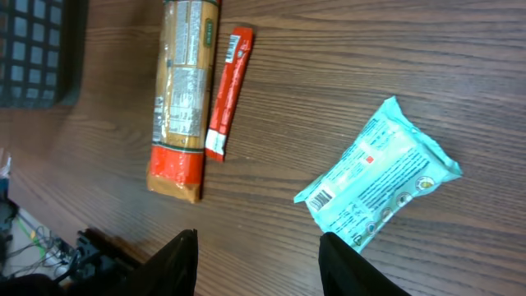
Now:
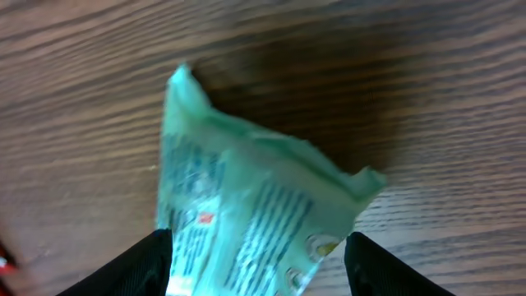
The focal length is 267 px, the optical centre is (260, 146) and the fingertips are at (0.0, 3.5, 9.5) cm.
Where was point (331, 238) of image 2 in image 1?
[431, 181]
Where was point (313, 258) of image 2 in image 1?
[418, 187]
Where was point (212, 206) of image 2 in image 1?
[376, 154]
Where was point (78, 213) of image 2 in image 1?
[284, 143]
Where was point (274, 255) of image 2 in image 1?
[395, 187]
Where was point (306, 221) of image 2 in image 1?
[422, 170]
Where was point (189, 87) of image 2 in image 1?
[393, 105]
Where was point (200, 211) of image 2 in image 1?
[369, 155]
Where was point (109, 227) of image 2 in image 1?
[296, 156]
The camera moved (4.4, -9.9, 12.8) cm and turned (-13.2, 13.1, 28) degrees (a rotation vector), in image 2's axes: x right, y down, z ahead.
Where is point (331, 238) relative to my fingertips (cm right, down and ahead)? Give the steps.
Same point in image 1: (431, 181)
Lens distortion: small
With the camera's turn undone = (431, 181) rotated by (13.2, -13.1, -28) degrees = (343, 57)
Parallax in y = 57 - 238 = -181 px
Pixels from centre = 57 - 146 = -89 px
Depth = (focal length · move down - pixels from centre · move ahead) / parallax = (267 · (-9.9) - (-89) · 12.8) / (-181) = (-2643.3 - (-1139.2)) / (-181) = -1504.1 / (-181) = 8.3 cm
Right of the camera = (x - centre x) · depth / focal length = (331 - 260) · 8.3 / 267 = 2.2 cm
Down from the camera = (y - centre y) · depth / focal length = (238 - 146) · 8.3 / 267 = 2.9 cm
Offset = (right, down, depth) - fingertips = (2.2, 2.9, 8.3) - (0.0, 3.5, 9.5) = (2.2, -0.6, -1.2) cm
Would the fingertips close on that exact spot? maybe
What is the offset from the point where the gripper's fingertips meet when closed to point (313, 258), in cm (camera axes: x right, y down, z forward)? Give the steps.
Same point in image 1: (418, 187)
Lens distortion: small
With the camera's turn undone = (418, 187) rotated by (13.2, -13.1, -28) degrees = (335, 67)
Parallax in y = 67 - 258 = -191 px
Pixels from centre = 67 - 146 = -79 px
Depth = (focal length · move down - pixels from centre · move ahead) / parallax = (267 · (-9.9) - (-79) · 12.8) / (-191) = (-2643.3 - (-1011.2)) / (-191) = -1632.1 / (-191) = 8.5 cm
Right of the camera = (x - centre x) · depth / focal length = (313 - 260) · 8.5 / 267 = 1.7 cm
Down from the camera = (y - centre y) · depth / focal length = (258 - 146) · 8.5 / 267 = 3.6 cm
Offset = (right, down, depth) - fingertips = (1.7, 3.6, 8.5) - (0.0, 3.5, 9.5) = (1.7, 0.1, -1.0) cm
Would the fingertips close on that exact spot? yes
